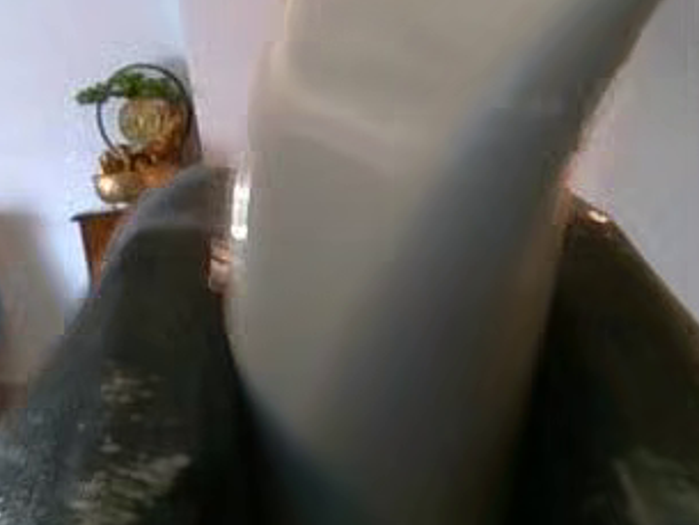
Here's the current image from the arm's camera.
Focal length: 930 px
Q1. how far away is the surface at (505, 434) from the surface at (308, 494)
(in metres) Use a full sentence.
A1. The direct distance between the surface at (308, 494) and the surface at (505, 434) works out to 0.015 metres.

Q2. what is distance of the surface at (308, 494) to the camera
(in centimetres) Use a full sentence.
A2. From the lens, the surface at (308, 494) is about 6.8 centimetres away.

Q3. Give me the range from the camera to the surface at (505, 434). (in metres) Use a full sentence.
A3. The distance between the lens and the surface at (505, 434) is 0.065 metres.

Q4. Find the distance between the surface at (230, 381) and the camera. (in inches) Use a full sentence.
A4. Seen from the camera, the surface at (230, 381) lies at a depth of 2.6 inches.

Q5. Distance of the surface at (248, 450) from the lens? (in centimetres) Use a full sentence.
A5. The estimated depth of the surface at (248, 450) from the camera is 6.7 centimetres.

